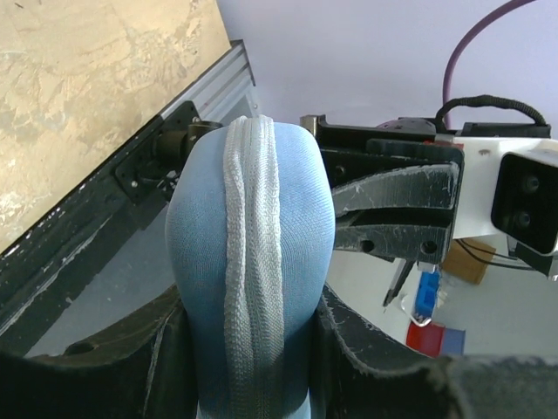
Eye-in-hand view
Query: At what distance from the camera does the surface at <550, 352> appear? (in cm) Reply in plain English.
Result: The range from the camera to the surface at <550, 352> is 245 centimeters.
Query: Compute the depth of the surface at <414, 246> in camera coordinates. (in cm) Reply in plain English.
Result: The range from the camera to the surface at <414, 246> is 21 centimeters.
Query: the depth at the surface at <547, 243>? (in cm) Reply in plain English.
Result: The surface at <547, 243> has a depth from the camera of 17 centimeters.
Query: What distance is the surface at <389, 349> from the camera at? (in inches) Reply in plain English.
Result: The depth of the surface at <389, 349> is 3 inches.
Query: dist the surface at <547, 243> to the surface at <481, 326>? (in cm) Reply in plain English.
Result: The surface at <481, 326> lies at a distance from the surface at <547, 243> of about 295 centimeters.
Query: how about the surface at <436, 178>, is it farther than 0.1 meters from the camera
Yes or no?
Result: yes
